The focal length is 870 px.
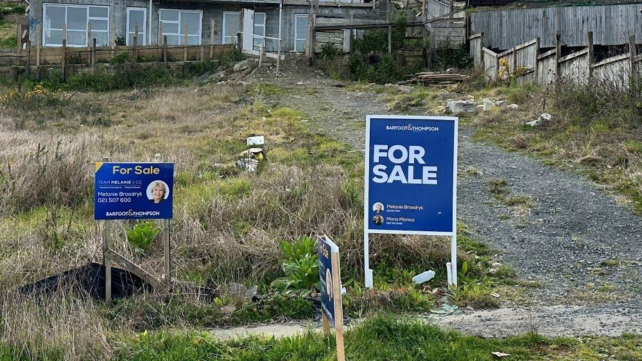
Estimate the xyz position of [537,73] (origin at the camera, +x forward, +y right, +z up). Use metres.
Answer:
(24.04, 5.81, 2.91)

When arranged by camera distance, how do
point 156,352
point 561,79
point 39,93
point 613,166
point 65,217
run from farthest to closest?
1. point 39,93
2. point 561,79
3. point 613,166
4. point 65,217
5. point 156,352

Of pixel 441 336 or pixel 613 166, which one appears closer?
pixel 441 336

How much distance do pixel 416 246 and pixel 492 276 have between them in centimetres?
94

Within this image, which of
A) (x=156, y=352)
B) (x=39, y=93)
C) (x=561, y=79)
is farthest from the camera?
(x=39, y=93)

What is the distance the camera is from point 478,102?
23.1 metres

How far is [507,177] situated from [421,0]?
3773 centimetres

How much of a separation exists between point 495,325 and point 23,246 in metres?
5.67

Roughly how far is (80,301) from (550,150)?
11.2 m

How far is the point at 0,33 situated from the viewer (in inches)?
1772

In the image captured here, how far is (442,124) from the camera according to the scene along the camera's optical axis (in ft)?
33.8

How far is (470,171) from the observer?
15711mm

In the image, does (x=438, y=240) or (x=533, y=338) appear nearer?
(x=533, y=338)

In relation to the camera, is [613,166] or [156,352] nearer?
[156,352]

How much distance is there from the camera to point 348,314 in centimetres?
919

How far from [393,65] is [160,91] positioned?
329 inches

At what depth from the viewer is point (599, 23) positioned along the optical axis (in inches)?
1205

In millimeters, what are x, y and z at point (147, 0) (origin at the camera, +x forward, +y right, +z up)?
(38633, -7862, 8193)

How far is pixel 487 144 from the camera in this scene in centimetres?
1845

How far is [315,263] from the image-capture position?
393 inches

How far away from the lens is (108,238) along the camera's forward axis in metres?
9.01

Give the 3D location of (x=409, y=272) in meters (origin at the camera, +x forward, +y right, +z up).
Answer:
(10.41, 1.02, -1.07)

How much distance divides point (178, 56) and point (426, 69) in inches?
367
